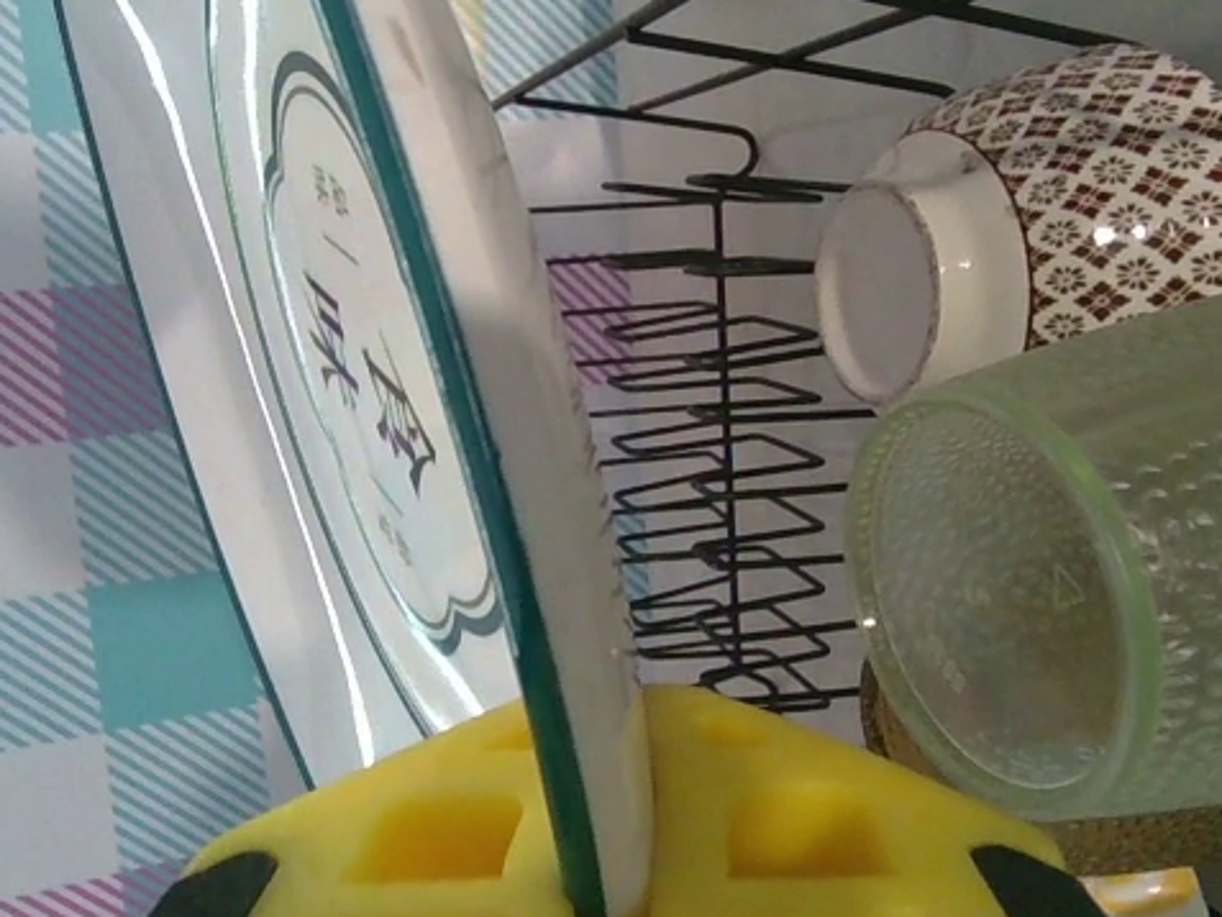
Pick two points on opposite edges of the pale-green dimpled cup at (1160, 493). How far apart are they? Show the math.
Actual size ≈ 6.2 cm
Opposite edges: (1131, 320), (1213, 807)
Size in the image = √((1213 − 1131)² + (807 − 320)²) = 494 px
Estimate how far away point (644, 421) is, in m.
0.640
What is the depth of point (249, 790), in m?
0.621
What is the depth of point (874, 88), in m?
0.377
